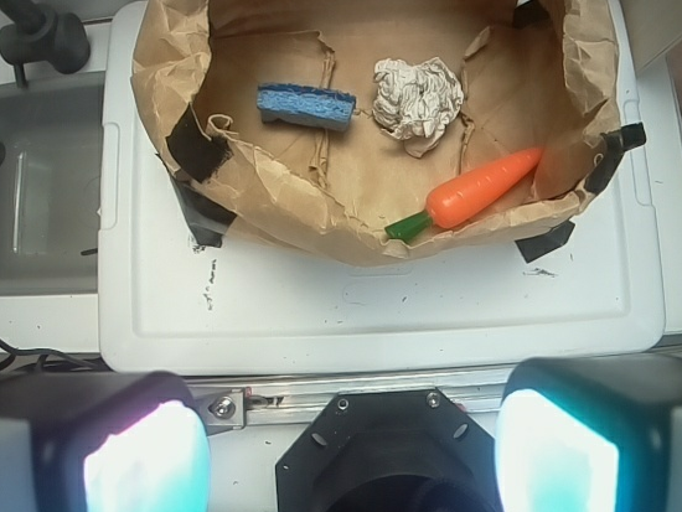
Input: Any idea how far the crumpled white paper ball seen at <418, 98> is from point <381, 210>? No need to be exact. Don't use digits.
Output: eight centimetres
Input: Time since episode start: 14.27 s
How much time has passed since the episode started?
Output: 14.27 s
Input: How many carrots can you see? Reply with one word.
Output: One
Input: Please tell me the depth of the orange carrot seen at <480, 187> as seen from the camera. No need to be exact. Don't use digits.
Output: twenty-seven centimetres
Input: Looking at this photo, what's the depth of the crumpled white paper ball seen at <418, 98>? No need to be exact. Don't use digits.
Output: twenty-seven centimetres
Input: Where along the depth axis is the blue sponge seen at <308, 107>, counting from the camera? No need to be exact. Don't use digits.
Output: twenty-seven centimetres
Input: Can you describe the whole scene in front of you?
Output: An open brown paper bag or paper-lined container sits on a white plastic surface, holding a blue sponge, a crumpled white paper ball and an orange carrot with a green top. Black tape is stuck around its edge, and a grey basin is partly visible on the left. At the bottom are a metal rail, a black bracket and two dark gripper parts with bright glowing areas.
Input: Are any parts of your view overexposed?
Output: Yes, the glowing areas on the gripper parts at the bottom left and right are washed out to white and cyan.
